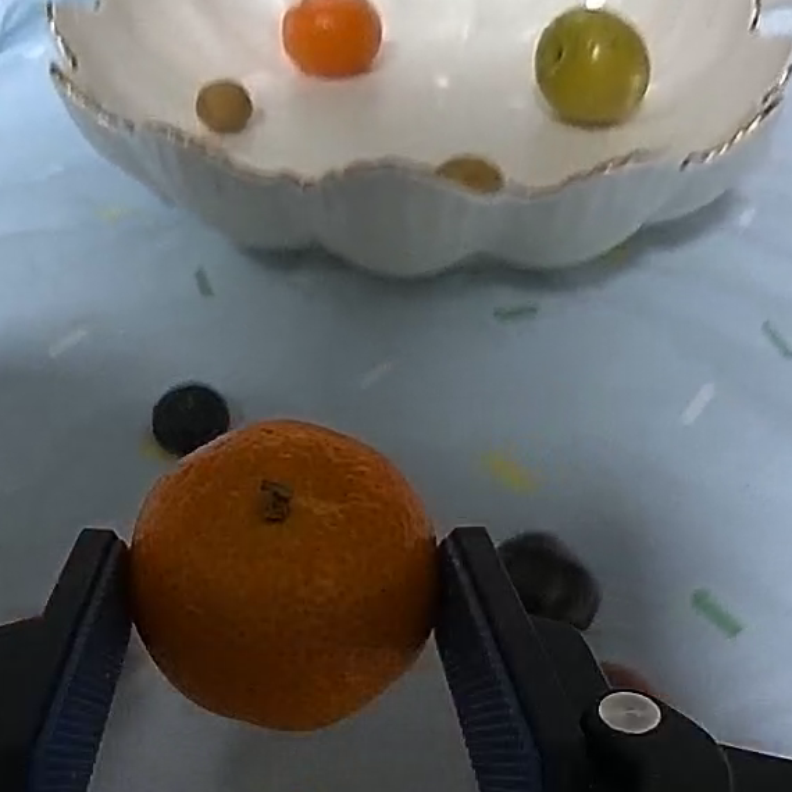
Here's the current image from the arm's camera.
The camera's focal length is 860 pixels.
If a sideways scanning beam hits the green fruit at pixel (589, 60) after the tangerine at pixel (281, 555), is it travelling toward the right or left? Right.
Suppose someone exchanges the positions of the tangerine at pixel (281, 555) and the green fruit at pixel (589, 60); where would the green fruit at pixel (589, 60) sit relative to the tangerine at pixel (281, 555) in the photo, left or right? Left.
